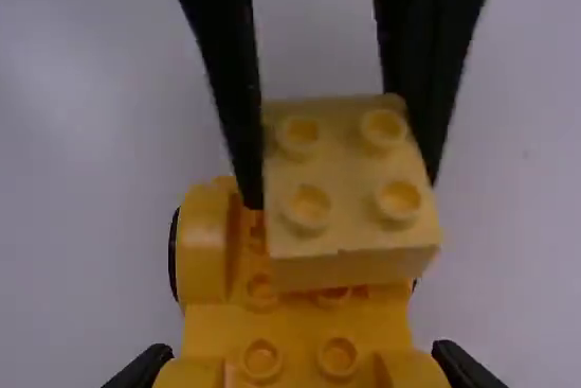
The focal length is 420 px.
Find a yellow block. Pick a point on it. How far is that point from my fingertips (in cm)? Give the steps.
Where the fingertips would meet: at (308, 367), depth ~ 9.5 cm
Yellow block: at (349, 201), depth ~ 7.9 cm
Forward = object depth - fingertip depth = 7.9 - 9.5 = -1.6 cm
Right of the fingertips ~ 0.8 cm
Down from the fingertips ~ -3.7 cm
Straight-line distance = sqrt(forward**2 + right**2 + down**2) = sqrt((-1.6)**2 + 0.8**2 + (-3.7)**2) = 4.1 cm
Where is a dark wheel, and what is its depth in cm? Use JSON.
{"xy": [173, 244], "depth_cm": 9.3}
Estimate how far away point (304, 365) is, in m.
0.084
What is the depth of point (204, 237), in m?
0.089
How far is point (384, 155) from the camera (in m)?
0.083
